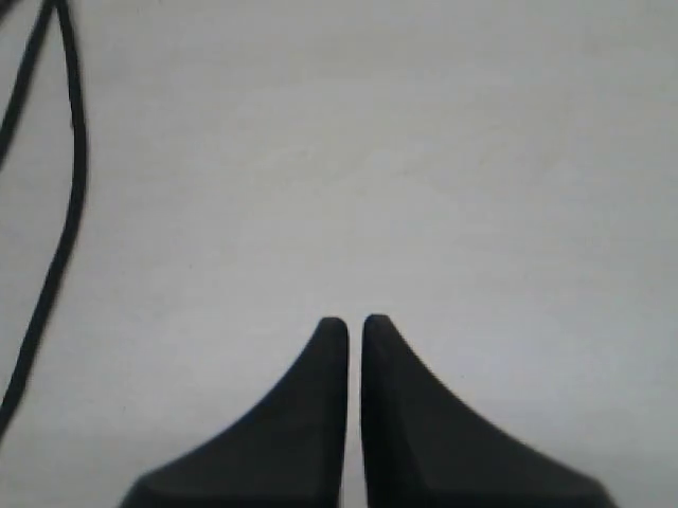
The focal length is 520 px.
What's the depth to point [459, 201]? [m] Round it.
Approximately 0.28 metres.
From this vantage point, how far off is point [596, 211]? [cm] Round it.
I'd estimate 27 centimetres.
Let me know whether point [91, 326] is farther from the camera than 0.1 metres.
yes
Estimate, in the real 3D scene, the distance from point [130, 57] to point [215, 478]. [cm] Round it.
Close to 34 centimetres.
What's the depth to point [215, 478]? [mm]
About 55 millimetres from the camera.
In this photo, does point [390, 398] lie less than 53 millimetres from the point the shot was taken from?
no
